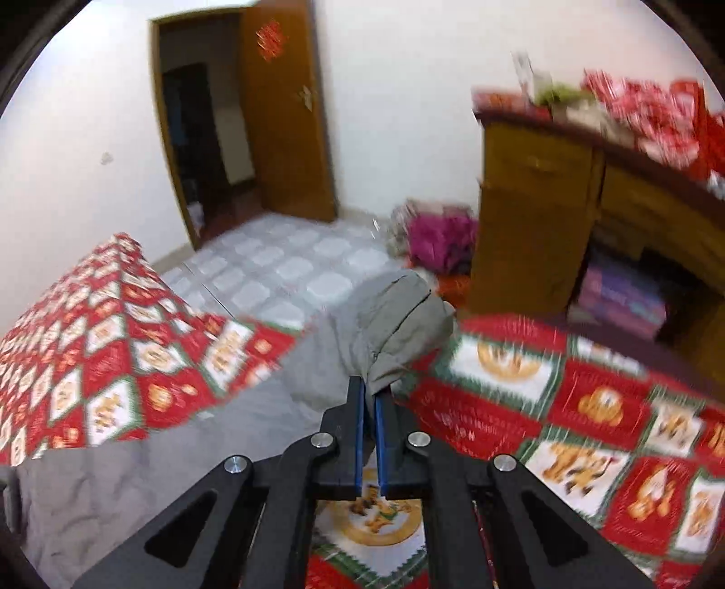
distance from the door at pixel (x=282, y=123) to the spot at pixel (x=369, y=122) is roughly 75.7 centimeters
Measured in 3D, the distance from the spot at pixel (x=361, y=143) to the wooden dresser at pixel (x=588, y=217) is 135.7 centimeters.
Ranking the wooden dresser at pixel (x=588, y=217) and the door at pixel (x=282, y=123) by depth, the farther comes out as the door.
